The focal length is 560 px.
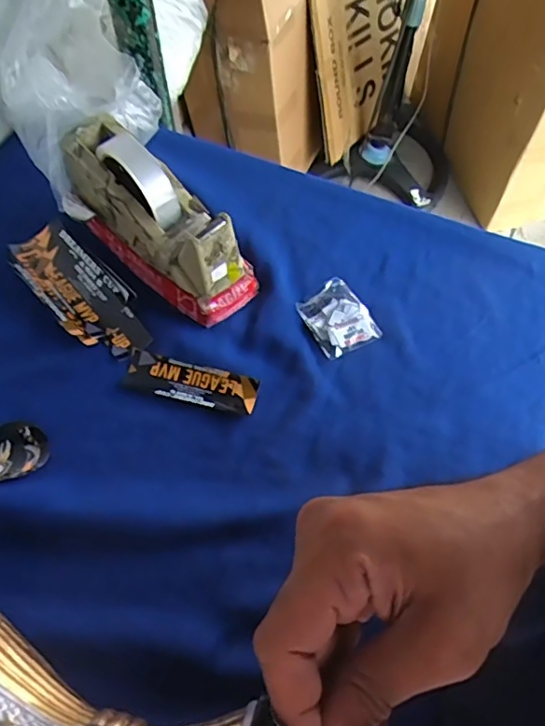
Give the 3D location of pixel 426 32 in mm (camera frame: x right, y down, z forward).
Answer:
(433, -927, 1560)

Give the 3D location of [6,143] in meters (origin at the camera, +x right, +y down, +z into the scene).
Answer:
(-0.319, -0.264, 0.669)

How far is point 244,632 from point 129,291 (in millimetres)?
323

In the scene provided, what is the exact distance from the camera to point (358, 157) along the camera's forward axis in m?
1.581

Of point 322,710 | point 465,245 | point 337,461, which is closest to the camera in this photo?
point 322,710

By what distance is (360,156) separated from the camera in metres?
1.579

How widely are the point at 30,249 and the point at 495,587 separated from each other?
55.2cm

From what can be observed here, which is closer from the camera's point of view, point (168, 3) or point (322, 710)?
point (322, 710)

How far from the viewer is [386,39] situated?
155.9 centimetres

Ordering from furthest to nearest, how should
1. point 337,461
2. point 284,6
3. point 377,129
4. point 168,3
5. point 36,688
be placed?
point 377,129, point 284,6, point 168,3, point 337,461, point 36,688

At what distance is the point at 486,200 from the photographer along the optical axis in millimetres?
1510

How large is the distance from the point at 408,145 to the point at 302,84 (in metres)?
0.489

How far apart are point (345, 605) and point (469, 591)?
4.7 centimetres

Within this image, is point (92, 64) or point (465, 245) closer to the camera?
point (465, 245)

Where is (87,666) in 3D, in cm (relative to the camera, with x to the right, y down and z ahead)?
(-13.4, 21.9, 40.2)

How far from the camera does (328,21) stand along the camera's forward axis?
1.364 m

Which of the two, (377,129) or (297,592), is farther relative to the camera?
(377,129)

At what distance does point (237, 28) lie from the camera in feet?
3.890

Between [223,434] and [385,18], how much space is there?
1.461 m

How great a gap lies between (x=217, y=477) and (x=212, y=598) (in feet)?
0.316

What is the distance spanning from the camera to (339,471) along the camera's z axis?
1.568 feet

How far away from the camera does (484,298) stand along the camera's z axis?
57.4 centimetres

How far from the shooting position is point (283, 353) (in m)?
0.531
